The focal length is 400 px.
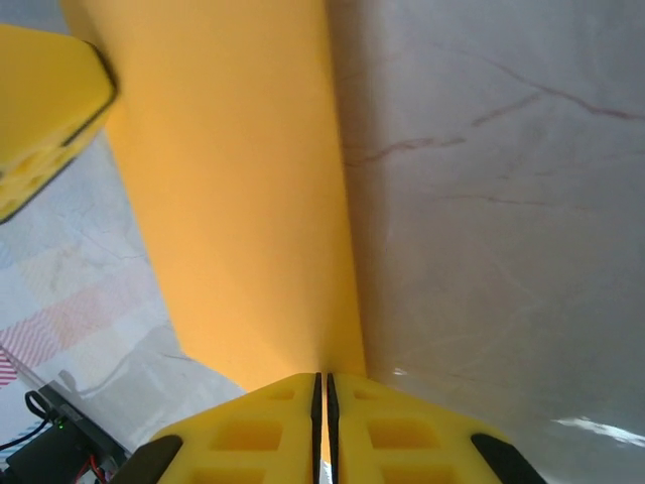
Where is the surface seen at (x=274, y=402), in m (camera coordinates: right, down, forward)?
(-0.008, 0.030, 0.074)

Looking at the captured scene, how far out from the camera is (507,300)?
6.7cm

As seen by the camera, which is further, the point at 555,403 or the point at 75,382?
the point at 75,382

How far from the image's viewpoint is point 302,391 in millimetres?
79

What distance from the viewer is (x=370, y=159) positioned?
0.071 meters

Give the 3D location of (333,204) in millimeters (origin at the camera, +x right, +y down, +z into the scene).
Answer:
(3, -8, 77)

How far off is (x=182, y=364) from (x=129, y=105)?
0.112m

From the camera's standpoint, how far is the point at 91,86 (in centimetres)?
9.8

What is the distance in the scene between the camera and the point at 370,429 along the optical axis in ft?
0.219

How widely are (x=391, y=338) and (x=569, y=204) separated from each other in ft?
0.151

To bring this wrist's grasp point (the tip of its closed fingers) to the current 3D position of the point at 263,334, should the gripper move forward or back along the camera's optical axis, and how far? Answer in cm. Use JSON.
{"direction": "forward", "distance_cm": 2.2}

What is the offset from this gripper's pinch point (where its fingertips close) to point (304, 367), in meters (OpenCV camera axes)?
(-0.005, -0.001, 0.017)

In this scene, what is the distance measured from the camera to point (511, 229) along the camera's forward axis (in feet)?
0.200

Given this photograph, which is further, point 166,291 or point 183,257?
point 166,291

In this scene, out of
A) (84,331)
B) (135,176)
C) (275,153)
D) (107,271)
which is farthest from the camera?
(84,331)

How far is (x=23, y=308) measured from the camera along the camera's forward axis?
0.355 m

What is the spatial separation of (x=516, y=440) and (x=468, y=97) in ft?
0.220

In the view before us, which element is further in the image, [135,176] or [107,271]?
[107,271]

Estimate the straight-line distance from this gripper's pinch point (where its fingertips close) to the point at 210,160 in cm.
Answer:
6.1

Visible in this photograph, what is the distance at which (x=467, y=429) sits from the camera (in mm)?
64

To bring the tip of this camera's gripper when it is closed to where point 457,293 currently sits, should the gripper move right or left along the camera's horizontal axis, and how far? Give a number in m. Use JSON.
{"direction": "right", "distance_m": 0.024}

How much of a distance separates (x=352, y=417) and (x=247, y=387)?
81 millimetres

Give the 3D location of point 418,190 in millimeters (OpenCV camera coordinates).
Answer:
(17, -9, 67)

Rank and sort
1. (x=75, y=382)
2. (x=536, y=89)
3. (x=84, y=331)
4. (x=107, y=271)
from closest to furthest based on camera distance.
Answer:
(x=536, y=89)
(x=107, y=271)
(x=84, y=331)
(x=75, y=382)

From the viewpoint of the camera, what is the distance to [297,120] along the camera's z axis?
0.240 ft

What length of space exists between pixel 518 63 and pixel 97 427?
47.3 centimetres

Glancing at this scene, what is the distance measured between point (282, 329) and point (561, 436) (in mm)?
66
